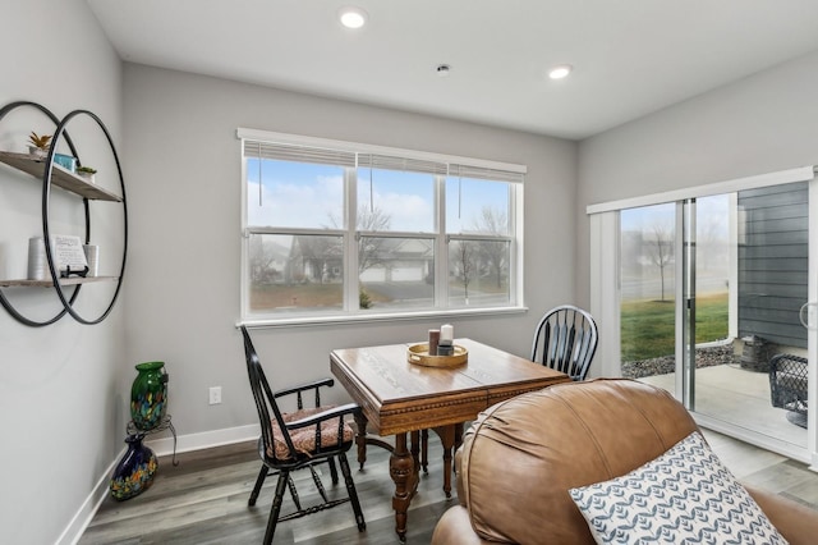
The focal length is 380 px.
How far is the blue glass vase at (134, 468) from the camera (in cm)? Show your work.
Endpoints: (143, 434), (117, 501)
True size ≈ 41.4 cm
Size in the image = √((143 − 117)² + (501 − 434)²) = 72 px
Depth = focal length × true size / size in the image = 380 × 41.4 / 72 = 218.5 cm
